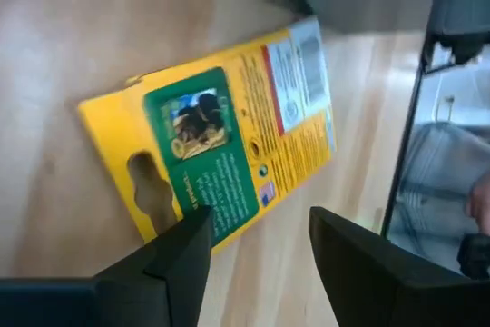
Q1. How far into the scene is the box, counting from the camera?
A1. roughly 116 mm

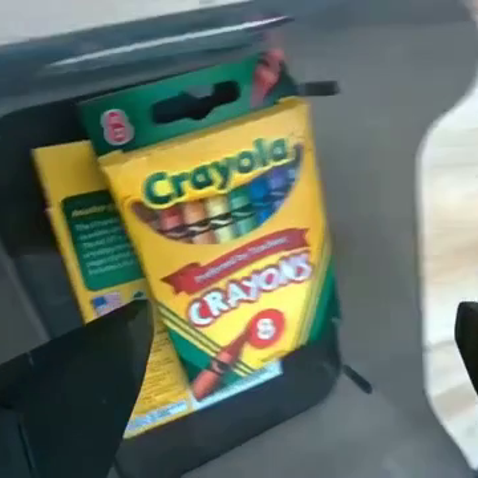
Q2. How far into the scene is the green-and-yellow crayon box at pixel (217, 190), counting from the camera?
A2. roughly 151 mm

